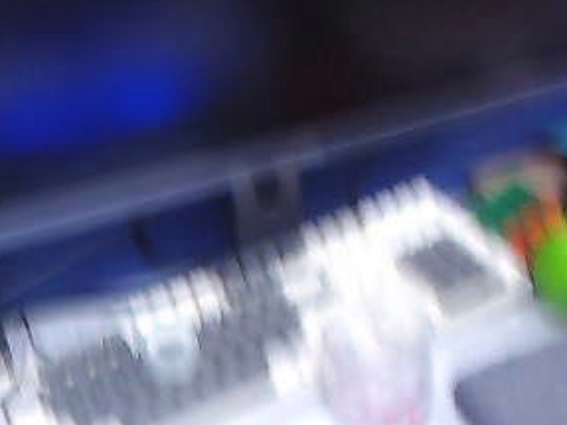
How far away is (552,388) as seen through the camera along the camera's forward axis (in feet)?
2.12

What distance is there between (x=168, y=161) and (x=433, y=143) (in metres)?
0.34

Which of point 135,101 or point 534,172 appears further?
point 534,172

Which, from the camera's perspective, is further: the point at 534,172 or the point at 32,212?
the point at 534,172

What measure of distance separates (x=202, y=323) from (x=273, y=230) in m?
0.14

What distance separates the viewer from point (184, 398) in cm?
65.4

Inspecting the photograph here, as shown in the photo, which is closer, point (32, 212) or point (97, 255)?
point (32, 212)

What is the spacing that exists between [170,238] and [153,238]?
18 millimetres

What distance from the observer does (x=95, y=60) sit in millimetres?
591

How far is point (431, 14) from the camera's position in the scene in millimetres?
685

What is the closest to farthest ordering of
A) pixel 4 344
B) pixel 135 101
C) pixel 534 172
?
pixel 135 101, pixel 4 344, pixel 534 172

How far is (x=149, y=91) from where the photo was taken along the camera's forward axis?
0.62 metres

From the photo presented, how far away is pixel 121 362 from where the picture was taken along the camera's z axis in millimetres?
681

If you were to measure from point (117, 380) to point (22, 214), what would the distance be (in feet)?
0.49

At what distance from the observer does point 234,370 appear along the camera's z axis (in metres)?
0.67

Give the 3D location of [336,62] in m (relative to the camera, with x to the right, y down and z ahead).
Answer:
(0.038, -0.109, 0.669)

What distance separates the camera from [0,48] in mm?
561

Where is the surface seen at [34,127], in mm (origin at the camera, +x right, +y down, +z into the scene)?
(-167, -58, 593)

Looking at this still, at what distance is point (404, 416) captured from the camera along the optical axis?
2.064 feet

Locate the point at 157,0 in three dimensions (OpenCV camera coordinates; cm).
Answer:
(-8.3, -13.9, 59.1)

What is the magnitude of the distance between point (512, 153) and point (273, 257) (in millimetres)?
306

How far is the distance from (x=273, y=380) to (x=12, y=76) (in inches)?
11.39

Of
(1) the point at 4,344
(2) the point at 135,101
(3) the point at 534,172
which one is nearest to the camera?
(2) the point at 135,101
